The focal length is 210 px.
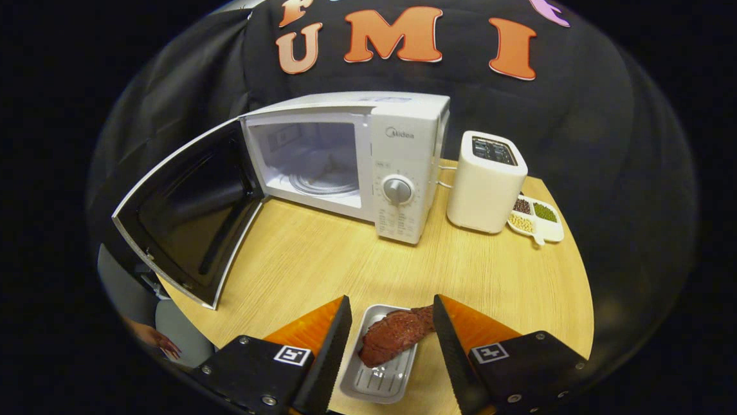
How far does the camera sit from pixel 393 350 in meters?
0.173

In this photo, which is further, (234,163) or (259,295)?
(234,163)

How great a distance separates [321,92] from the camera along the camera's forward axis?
0.732 meters

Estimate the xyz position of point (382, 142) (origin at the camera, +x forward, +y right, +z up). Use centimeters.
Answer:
(24.1, 1.6, 8.9)

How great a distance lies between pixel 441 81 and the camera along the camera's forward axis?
0.529 metres

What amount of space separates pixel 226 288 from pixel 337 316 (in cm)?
32.2

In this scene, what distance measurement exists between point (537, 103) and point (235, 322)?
3.159ft

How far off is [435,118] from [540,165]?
621 mm

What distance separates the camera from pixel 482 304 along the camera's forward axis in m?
0.252

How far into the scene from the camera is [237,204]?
40.3cm

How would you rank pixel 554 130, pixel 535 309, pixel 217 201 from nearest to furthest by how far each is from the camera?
pixel 535 309
pixel 217 201
pixel 554 130

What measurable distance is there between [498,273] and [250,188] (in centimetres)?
55.9

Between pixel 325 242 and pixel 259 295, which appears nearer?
pixel 259 295

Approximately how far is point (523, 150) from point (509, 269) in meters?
0.511

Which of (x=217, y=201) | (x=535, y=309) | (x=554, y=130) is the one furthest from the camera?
(x=554, y=130)

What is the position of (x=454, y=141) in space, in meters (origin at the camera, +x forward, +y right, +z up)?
(0.647, 0.288, 0.264)

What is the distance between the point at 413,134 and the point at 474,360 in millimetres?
233

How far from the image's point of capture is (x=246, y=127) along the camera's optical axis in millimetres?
366

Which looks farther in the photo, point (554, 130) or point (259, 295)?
point (554, 130)

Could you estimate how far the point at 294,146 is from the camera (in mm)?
550

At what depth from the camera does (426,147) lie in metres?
0.225

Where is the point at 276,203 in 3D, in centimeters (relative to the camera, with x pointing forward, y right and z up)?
(48.4, -22.5, 1.2)

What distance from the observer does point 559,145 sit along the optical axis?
45.5 cm
